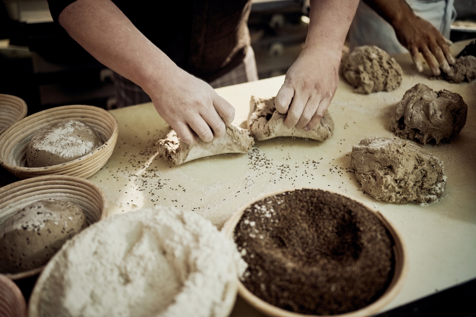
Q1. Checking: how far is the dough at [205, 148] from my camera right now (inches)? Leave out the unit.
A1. 26.5

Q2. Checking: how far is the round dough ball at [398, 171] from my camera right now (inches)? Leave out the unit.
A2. 23.2

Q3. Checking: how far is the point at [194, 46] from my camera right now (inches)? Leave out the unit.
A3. 33.5

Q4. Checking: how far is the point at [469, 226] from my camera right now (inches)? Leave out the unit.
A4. 22.1

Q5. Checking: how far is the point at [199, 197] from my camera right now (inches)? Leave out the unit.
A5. 24.4

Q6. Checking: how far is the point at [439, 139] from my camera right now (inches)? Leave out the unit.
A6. 27.3

